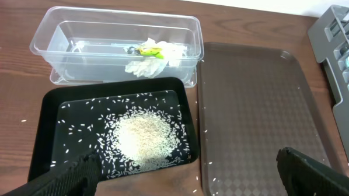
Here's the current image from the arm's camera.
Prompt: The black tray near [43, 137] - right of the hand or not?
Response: No.

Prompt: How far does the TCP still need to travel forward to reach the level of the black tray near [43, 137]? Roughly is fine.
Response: The black tray near [43, 137]: 0.19 meters.

